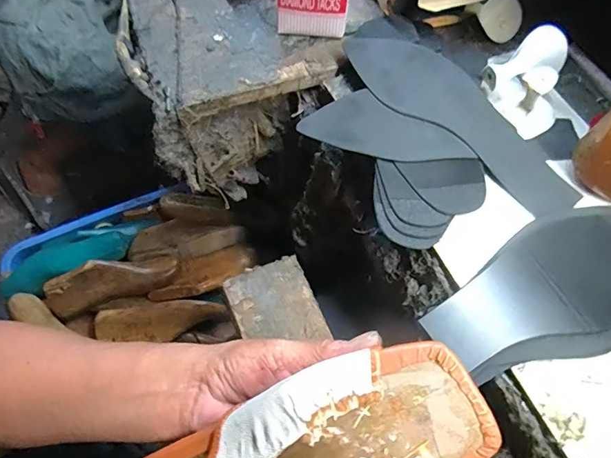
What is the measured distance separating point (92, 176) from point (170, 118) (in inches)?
29.63

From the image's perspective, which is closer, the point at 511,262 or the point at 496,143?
the point at 511,262

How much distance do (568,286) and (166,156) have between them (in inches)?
14.99

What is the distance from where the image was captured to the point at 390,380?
24.9cm

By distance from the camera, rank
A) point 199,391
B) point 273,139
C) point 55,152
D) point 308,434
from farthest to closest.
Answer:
point 55,152 → point 273,139 → point 199,391 → point 308,434

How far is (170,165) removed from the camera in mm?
452

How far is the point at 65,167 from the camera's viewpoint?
1.036 meters

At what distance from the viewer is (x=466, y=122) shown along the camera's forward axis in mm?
400

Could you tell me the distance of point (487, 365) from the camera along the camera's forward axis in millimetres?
322

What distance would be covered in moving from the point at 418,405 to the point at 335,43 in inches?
15.01

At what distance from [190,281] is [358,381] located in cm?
56.3

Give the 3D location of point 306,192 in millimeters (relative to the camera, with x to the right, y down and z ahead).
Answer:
(1, -45, 527)

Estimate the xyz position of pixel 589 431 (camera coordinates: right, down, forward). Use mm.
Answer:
(195, 139, 309)

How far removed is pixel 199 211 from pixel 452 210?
1.836ft

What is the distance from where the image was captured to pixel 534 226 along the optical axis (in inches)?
14.37

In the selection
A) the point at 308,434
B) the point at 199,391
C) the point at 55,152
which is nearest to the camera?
the point at 308,434

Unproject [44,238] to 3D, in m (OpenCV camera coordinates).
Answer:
(-0.523, 0.018, 0.846)

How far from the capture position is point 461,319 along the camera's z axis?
332mm

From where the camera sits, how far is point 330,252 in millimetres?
542

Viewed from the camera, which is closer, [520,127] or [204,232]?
[520,127]

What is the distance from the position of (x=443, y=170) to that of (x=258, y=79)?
0.209m

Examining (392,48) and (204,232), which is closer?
(392,48)

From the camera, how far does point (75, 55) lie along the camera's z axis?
761mm
